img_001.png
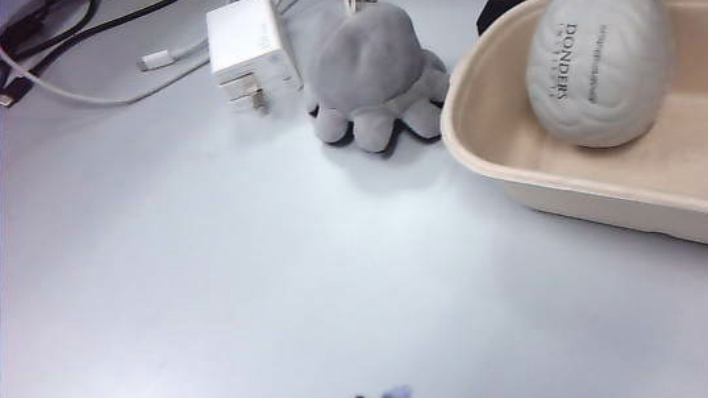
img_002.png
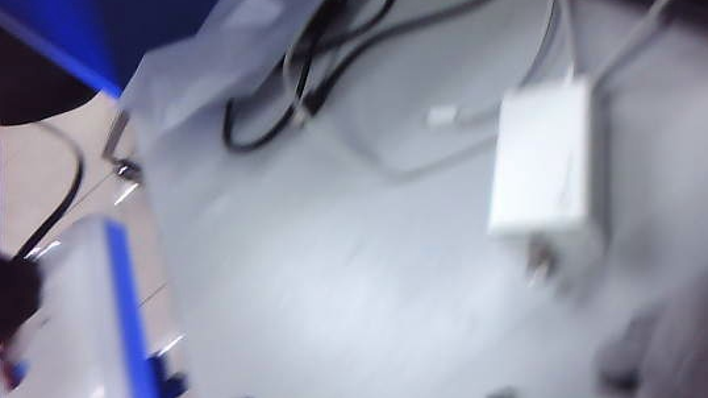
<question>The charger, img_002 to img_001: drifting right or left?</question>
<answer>left</answer>
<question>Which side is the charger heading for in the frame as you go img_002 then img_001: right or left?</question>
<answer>left</answer>
